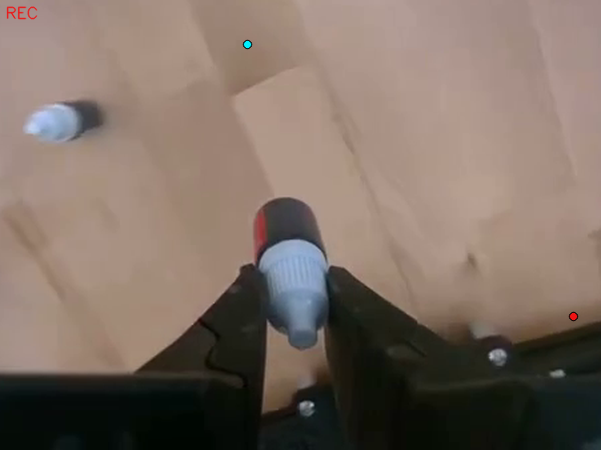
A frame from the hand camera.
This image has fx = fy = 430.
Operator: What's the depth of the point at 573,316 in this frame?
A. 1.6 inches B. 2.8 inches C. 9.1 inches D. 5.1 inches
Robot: C
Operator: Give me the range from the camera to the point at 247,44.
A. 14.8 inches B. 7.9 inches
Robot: B
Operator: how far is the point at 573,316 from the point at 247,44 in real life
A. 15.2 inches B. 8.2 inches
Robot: B
